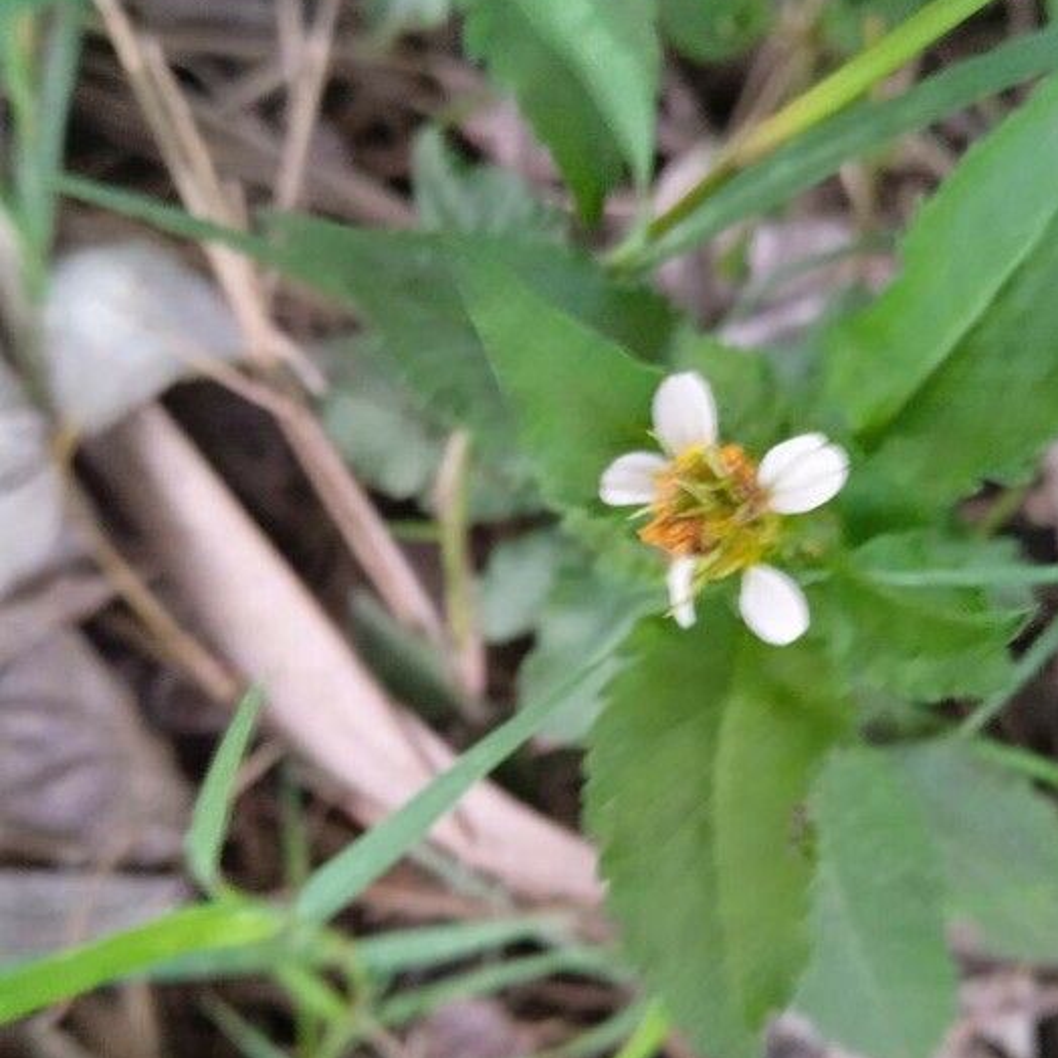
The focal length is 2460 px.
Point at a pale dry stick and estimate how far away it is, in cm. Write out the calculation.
Location: (315, 665)
Edge pixels: (97, 439), (574, 903)
Size in pixels = sqrt((574 - 97)^2 + (903 - 439)^2) = 665 px
True size ≈ 6.3 cm
Distance = focal length * true size / size in pixels = 2460 * 6.3 / 665 = 23.3 cm
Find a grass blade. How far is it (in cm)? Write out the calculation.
Location: (425, 810)
Edge pixels: (299, 915), (602, 657)
Size in pixels = sqrt((602 - 299)^2 + (915 - 657)^2) = 398 px
True size ≈ 2.8 cm
Distance = focal length * true size / size in pixels = 2460 * 2.8 / 398 = 17.3 cm
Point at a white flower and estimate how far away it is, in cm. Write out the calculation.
Location: (723, 505)
Edge pixels: (653, 398), (806, 630)
Size in pixels = sqrt((806 - 653)^2 + (630 - 398)^2) = 278 px
True size ≈ 1.9 cm
Distance = focal length * true size / size in pixels = 2460 * 1.9 / 278 = 16.8 cm
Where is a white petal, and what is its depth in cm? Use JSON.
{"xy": [802, 473], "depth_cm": 16.6}
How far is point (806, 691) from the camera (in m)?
0.171
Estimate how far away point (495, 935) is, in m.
0.230
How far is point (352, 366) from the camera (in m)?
0.230
